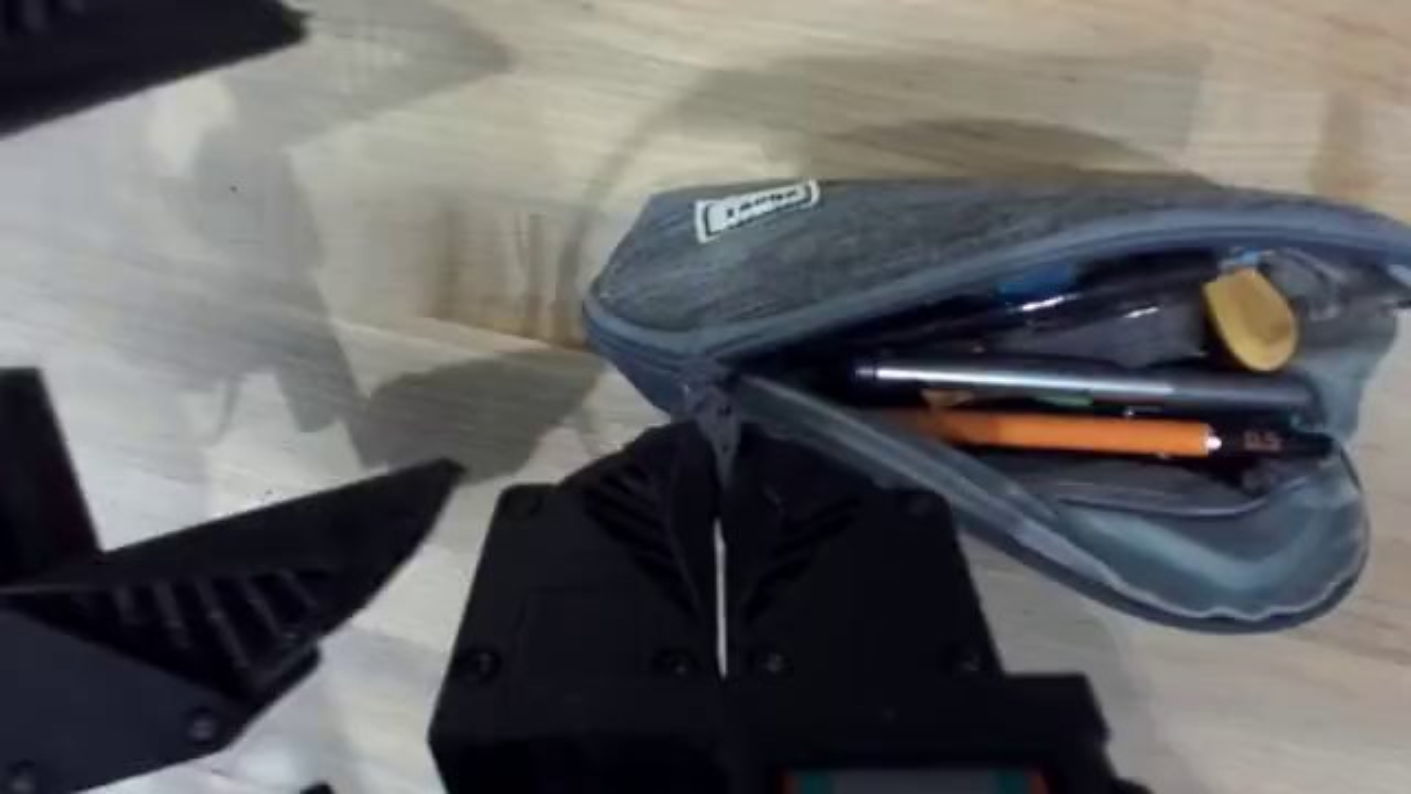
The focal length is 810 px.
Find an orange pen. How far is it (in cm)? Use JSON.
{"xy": [1083, 433], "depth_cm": 24.6}
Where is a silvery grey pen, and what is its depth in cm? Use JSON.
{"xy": [1037, 380], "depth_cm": 24.0}
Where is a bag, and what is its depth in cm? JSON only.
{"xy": [927, 243], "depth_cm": 18.9}
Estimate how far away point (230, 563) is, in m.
0.16
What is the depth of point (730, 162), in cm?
27.7
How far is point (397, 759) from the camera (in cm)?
34.8
